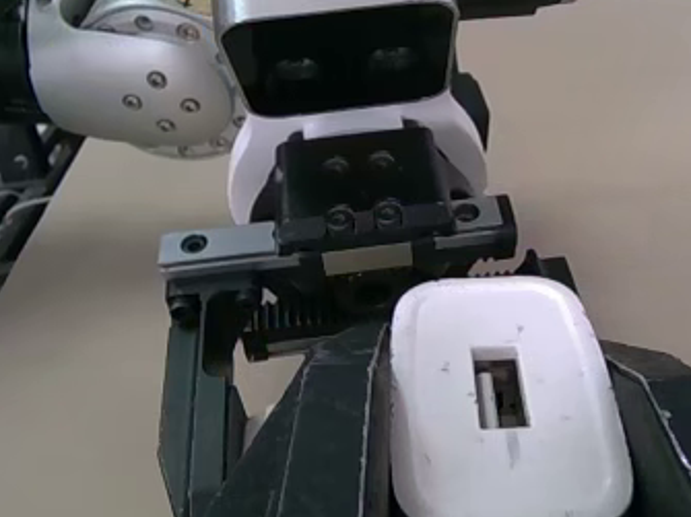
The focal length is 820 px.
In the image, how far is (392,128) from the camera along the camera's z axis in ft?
0.601

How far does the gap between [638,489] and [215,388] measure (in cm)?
9.9

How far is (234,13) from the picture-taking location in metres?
0.134

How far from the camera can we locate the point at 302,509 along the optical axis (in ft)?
0.207

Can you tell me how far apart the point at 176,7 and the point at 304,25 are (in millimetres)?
115

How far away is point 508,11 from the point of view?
0.538 ft

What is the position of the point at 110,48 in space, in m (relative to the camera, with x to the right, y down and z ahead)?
(-0.067, -0.061, 0.242)

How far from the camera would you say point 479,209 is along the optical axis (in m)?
0.171

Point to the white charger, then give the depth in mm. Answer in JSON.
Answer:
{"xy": [510, 452], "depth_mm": 74}

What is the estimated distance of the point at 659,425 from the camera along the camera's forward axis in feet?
0.232

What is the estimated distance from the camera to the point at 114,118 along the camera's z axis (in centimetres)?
25.8

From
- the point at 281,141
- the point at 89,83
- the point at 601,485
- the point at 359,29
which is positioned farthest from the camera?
the point at 89,83

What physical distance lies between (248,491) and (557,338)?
36mm

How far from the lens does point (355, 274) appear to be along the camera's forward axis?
176 mm

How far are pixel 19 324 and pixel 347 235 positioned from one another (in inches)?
6.11

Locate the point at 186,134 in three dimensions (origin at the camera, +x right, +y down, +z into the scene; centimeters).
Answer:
(-4.9, -3.9, 26.1)

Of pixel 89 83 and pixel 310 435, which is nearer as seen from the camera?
pixel 310 435

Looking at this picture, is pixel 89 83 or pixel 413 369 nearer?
pixel 413 369
